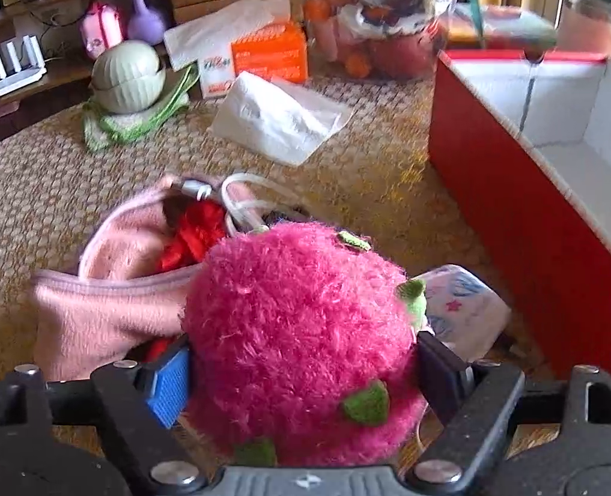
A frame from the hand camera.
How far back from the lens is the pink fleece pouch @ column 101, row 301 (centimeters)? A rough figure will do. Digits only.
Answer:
25
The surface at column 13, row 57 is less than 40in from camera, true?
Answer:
Nope.
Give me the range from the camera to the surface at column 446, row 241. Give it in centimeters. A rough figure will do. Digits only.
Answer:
34
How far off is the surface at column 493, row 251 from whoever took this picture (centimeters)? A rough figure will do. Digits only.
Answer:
31
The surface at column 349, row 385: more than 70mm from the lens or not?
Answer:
Yep.
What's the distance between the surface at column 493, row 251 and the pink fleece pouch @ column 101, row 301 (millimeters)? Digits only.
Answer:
270
